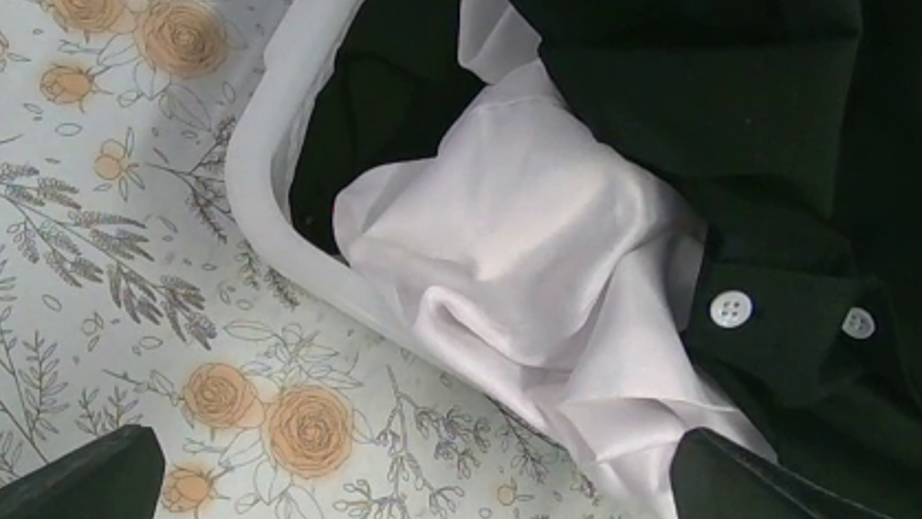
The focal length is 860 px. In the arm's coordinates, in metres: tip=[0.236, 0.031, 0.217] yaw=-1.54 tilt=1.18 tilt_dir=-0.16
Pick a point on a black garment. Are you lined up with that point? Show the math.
Black garment: pixel (872, 69)
Where the gripper would land if lowered straight down: (199, 505)
Offset right in the picture ≈ 0.127 m
Offset up in the picture ≈ 0.103 m
Picture right, in the arm's axes = (cos(yaw), sin(yaw)) = (cos(-1.54), sin(-1.54)) = (0.031, -1.000)
Picture up, in the arm's axes = (-sin(yaw), cos(yaw)) = (1.000, 0.031)
Move = offset right × picture right + offset up × picture up = 0.127 × (0.031, -1.000) + 0.103 × (1.000, 0.031) = (0.107, -0.124) m
New position = tip + move = (0.236, 0.031) + (0.107, -0.124) = (0.343, -0.093) m
Length of the move = √(0.107² + (-0.124)²) = 0.164 m
Lined up (within 0.02 m)? 0.164 ≥ 0.02, so no
